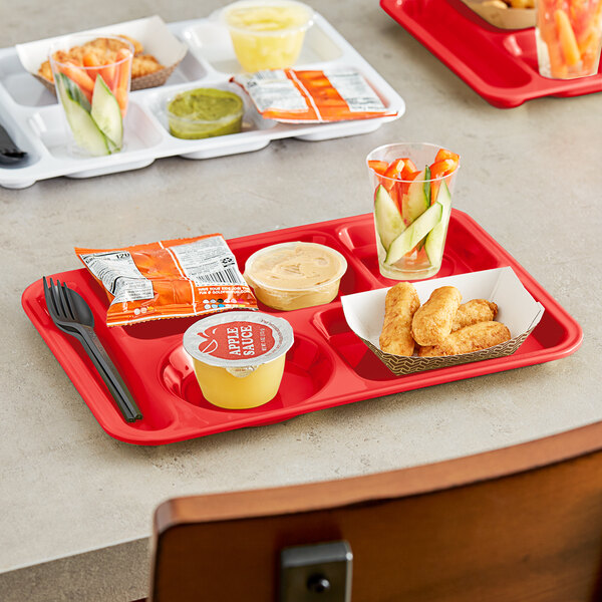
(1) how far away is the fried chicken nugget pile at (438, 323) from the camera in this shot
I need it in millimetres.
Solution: 1028 mm.
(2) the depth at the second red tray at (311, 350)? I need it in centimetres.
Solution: 105.7 cm.
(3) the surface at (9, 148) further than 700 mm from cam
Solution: Yes.
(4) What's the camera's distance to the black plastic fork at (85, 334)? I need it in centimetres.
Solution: 105.4 cm.
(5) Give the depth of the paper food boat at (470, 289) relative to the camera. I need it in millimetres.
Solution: 1102 mm.
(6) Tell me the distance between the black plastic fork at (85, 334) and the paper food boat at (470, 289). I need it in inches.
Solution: 11.4 in.
